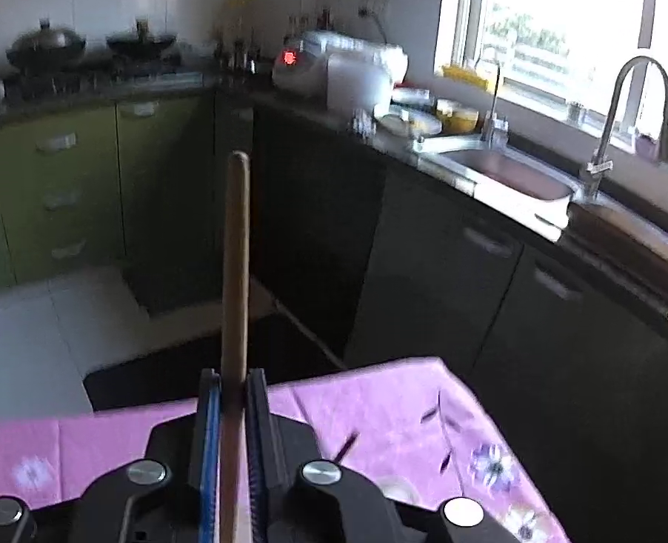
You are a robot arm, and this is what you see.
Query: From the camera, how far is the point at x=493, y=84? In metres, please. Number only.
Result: 1.36
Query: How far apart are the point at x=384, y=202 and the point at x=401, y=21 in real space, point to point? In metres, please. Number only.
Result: 0.89
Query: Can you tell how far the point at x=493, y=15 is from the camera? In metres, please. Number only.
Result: 1.42
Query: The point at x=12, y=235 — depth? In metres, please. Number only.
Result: 1.37
